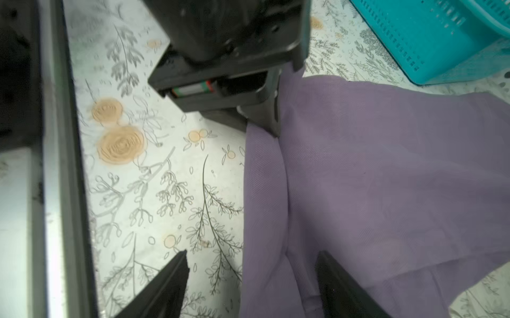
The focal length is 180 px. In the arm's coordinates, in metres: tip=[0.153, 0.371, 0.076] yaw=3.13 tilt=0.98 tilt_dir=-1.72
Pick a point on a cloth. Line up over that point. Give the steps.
Cloth: at (379, 182)
Going straight down, the gripper lands at: (238, 261)
Offset right in the image ≈ 0.135 m
Offset up in the image ≈ 0.067 m
Image right, in the arm's axes = (cos(yaw), sin(yaw)) = (cos(3.13), sin(3.13)) = (-1.000, 0.012)
Image up, in the arm's axes = (-sin(yaw), cos(yaw)) = (-0.012, -1.000)
Move = offset right × image right + offset up × image up = 0.135 × (-1.000, 0.012) + 0.067 × (-0.012, -1.000) = (-0.136, -0.065) m
New position = tip + move = (0.153, 0.371) + (-0.136, -0.065) = (0.017, 0.306) m
Distance to move = √((-0.136)² + (-0.065)²) = 0.151 m
Lined up to begin with (within 0.02 m)? 0.151 ≥ 0.02, so no
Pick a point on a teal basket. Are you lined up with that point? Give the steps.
Teal basket: at (447, 41)
Going straight down, the gripper lands at: (238, 261)
Offset right in the image ≈ 0.265 m
Offset up in the image ≈ 0.252 m
Image right, in the arm's axes = (cos(yaw), sin(yaw)) = (cos(3.13), sin(3.13)) = (-1.000, 0.012)
Image up, in the arm's axes = (-sin(yaw), cos(yaw)) = (-0.012, -1.000)
Move = offset right × image right + offset up × image up = 0.265 × (-1.000, 0.012) + 0.252 × (-0.012, -1.000) = (-0.268, -0.249) m
New position = tip + move = (0.153, 0.371) + (-0.268, -0.249) = (-0.115, 0.122) m
Distance to move = √((-0.268)² + (-0.249)²) = 0.366 m
Lined up (within 0.02 m)? 0.366 ≥ 0.02, so no
